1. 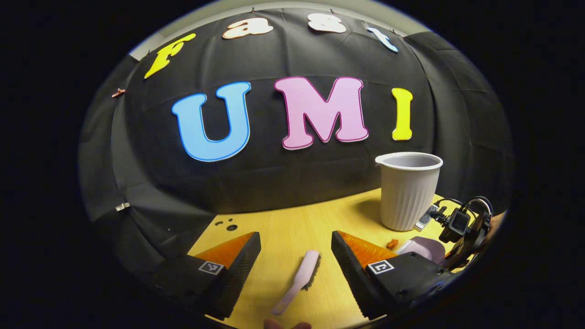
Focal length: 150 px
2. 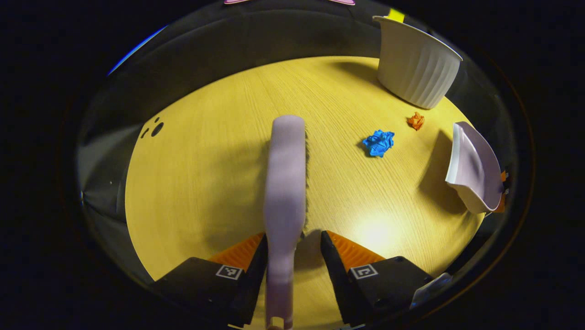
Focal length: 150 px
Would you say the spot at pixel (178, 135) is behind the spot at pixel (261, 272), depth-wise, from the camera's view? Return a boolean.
true
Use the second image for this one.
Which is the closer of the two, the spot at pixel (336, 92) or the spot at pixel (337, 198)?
spot at pixel (337, 198)
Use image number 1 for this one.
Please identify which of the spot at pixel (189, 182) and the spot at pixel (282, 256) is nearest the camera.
spot at pixel (282, 256)
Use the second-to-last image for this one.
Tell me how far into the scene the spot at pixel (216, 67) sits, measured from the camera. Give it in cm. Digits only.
36.3
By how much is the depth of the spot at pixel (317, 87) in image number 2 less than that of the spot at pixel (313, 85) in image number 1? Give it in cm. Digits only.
19.0
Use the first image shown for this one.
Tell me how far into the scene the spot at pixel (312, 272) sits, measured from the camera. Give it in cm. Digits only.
26.7
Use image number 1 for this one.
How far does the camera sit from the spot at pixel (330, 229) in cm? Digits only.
46.2
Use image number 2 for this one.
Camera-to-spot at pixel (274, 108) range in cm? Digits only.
22.0
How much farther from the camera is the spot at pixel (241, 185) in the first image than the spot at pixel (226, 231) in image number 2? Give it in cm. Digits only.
37.6
